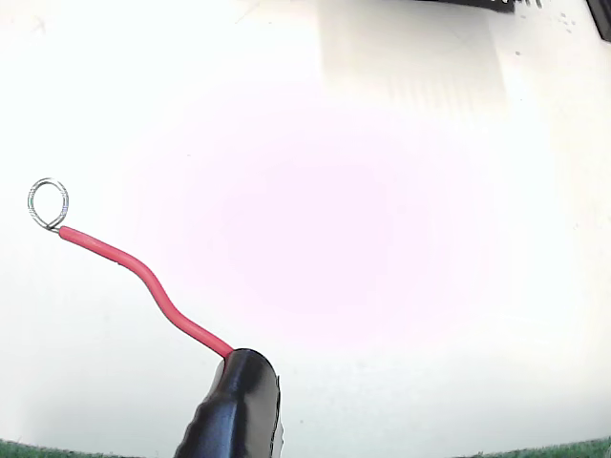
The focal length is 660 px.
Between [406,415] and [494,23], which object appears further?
[494,23]

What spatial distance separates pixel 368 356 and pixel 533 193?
106mm

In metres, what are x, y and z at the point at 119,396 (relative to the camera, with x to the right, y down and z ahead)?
(-0.075, 0.061, 0.224)

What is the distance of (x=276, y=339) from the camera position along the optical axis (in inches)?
9.49

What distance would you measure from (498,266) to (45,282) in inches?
7.24

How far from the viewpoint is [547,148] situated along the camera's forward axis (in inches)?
11.51

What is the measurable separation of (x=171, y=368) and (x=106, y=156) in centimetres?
9.7

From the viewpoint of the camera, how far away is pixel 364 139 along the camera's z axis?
0.282 m

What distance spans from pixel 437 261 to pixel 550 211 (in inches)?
2.39

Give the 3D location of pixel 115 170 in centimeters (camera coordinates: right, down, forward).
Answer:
(-8.7, -2.6, 26.4)

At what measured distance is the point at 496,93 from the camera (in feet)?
0.986

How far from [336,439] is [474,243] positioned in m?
0.099

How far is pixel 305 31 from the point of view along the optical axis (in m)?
0.306

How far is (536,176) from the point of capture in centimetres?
28.3

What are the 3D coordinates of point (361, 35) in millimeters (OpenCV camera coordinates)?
(18, -95, 306)

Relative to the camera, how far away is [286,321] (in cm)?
24.4

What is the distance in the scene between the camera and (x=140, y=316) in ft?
0.783

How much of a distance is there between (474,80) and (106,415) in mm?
222

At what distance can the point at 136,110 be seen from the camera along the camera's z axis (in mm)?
278
